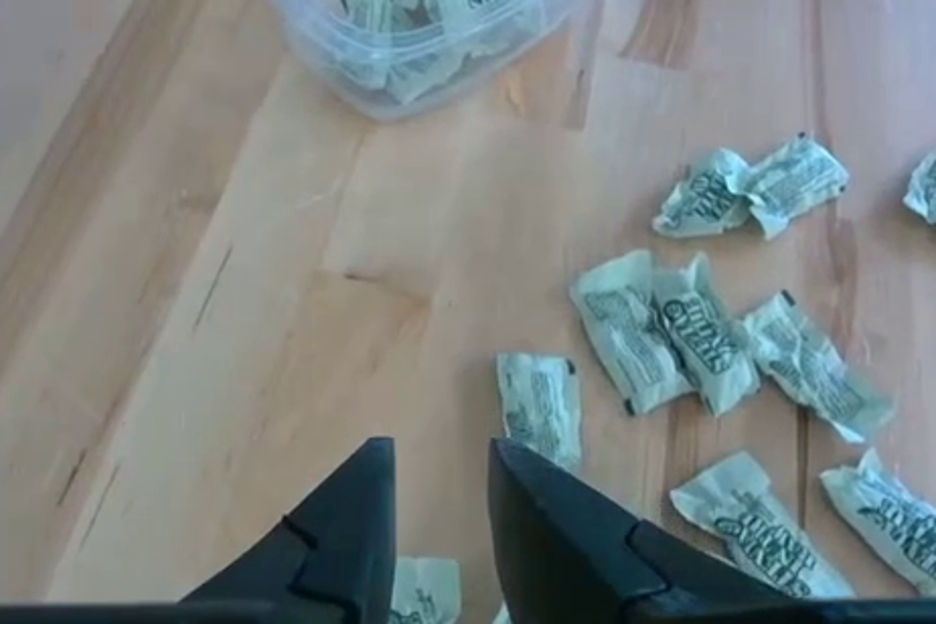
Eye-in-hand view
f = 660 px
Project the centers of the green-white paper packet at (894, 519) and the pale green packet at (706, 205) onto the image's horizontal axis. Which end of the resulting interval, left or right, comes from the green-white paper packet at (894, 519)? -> right
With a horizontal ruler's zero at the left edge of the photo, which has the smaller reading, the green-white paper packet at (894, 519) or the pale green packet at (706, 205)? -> the pale green packet
